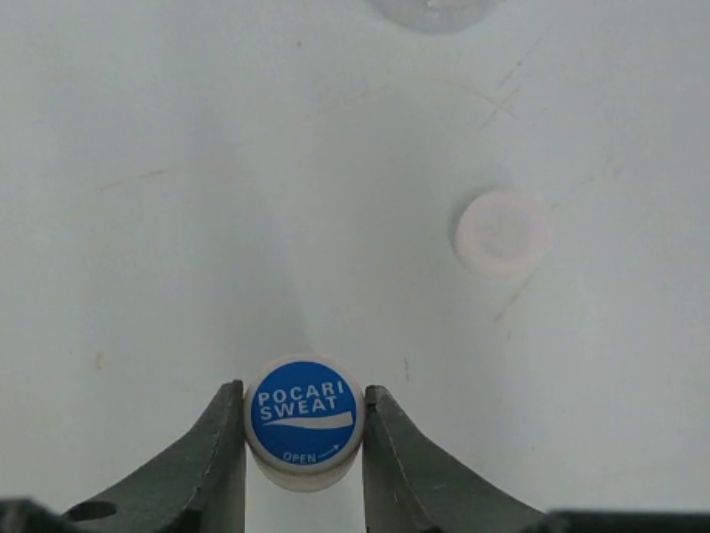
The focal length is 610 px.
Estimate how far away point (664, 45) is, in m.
0.226
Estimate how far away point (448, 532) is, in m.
0.065
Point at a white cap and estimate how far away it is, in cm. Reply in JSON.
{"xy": [502, 238], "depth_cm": 22.1}
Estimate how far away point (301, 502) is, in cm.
21.6
